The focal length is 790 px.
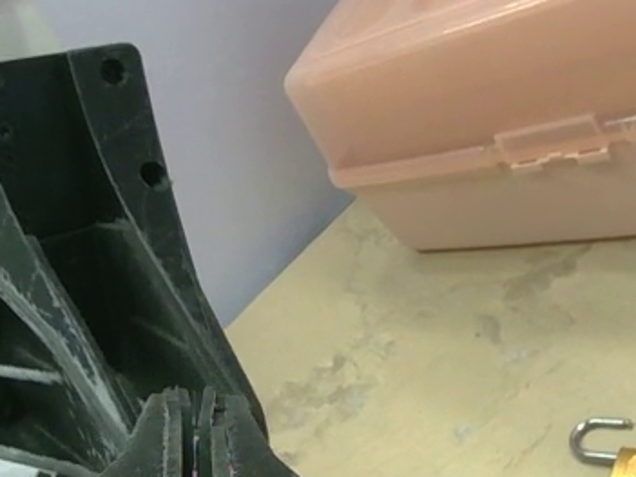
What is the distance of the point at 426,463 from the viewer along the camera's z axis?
566 mm

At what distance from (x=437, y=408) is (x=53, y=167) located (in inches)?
17.53

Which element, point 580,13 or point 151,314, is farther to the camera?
point 580,13

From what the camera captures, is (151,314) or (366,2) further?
(366,2)

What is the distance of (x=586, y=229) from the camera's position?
2.021ft

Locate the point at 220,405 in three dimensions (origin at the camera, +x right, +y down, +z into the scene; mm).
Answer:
(-15, 25, 117)

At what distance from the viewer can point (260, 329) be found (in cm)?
80.4

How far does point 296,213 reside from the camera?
88.8 centimetres

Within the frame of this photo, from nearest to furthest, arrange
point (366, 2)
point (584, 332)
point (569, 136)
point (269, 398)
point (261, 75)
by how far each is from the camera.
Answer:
point (569, 136) < point (584, 332) < point (366, 2) < point (269, 398) < point (261, 75)

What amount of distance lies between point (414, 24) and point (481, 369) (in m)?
0.255

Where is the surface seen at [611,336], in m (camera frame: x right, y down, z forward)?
(0.194, 0.066, 0.558)

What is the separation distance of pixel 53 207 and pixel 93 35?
0.581 meters

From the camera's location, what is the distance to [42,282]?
17.8 centimetres

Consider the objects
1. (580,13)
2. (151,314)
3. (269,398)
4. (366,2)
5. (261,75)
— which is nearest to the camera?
(151,314)

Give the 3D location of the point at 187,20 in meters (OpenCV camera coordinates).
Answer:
(-0.132, -0.218, 0.780)

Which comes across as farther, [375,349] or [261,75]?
[261,75]

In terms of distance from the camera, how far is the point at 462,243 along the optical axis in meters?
0.697

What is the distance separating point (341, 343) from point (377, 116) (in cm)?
21.6

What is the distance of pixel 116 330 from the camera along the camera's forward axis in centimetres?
20.7

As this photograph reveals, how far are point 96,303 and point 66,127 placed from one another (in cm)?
4.9

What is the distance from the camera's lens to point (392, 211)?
0.693m

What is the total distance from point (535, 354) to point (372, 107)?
0.215 metres

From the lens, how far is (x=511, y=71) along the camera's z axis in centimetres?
53.0
